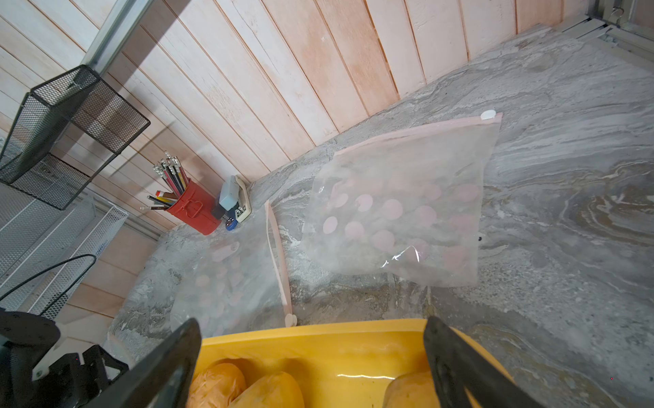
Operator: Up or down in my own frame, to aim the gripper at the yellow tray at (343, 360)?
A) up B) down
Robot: B
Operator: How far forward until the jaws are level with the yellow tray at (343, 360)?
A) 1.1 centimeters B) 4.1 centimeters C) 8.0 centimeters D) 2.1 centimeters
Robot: C
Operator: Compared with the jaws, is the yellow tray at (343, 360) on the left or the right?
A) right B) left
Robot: A
